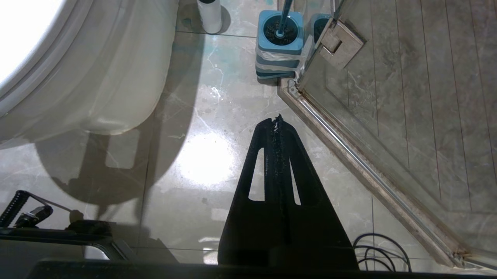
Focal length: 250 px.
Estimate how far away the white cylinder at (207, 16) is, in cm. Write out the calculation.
Actual span ≈ 5.7 cm
Endpoints: (200, 17), (221, 15)
Apparent span = √((221 − 200)² + (17 − 15)²) = 21 px
Depth = focal length × actual span / apparent span = 250 × 5.7 / 21 = 67.9 cm
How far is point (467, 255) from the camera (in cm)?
55.9
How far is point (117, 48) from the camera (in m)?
0.386
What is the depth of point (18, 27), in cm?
25.1
